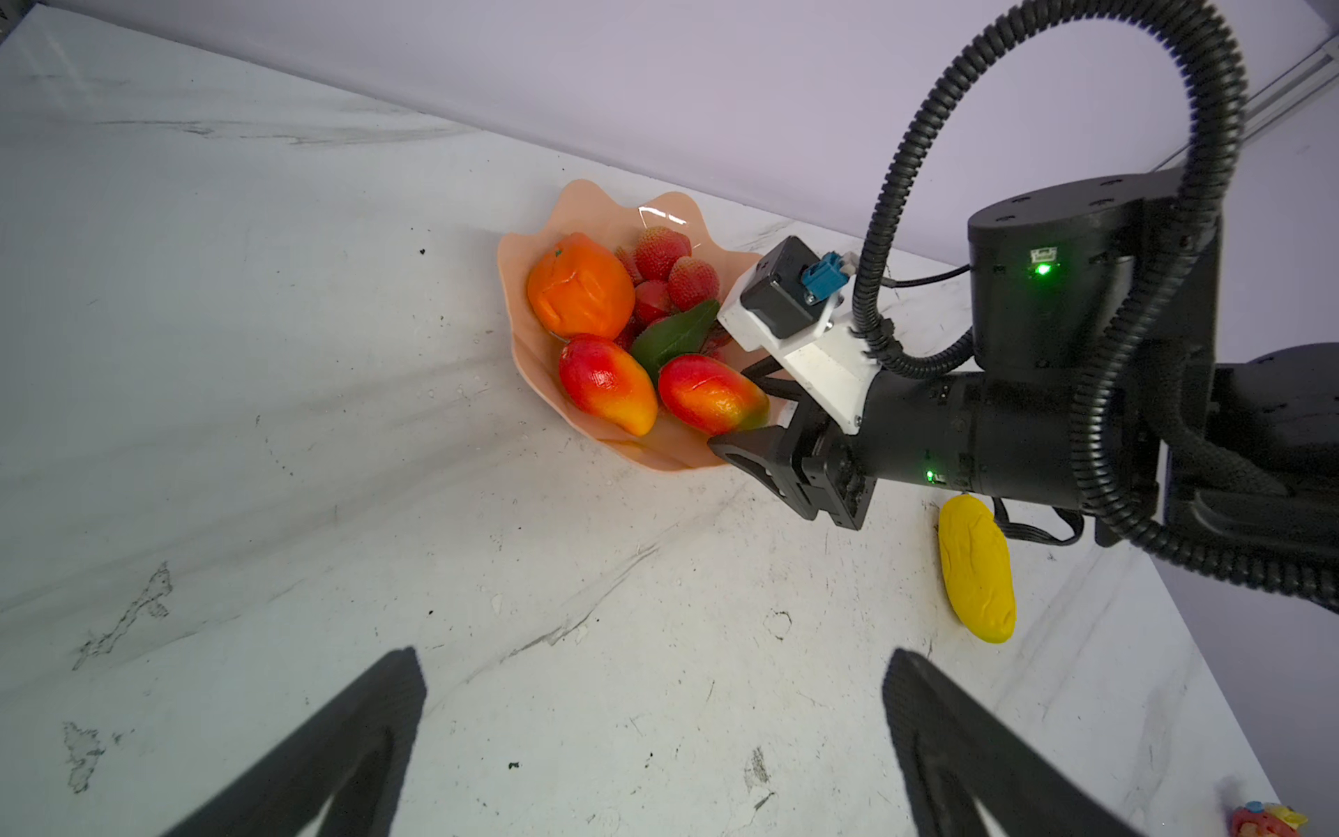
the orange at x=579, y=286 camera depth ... 31 cm
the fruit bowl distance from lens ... 34 cm
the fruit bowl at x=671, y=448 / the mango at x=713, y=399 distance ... 5 cm
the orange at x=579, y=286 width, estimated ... 7 cm
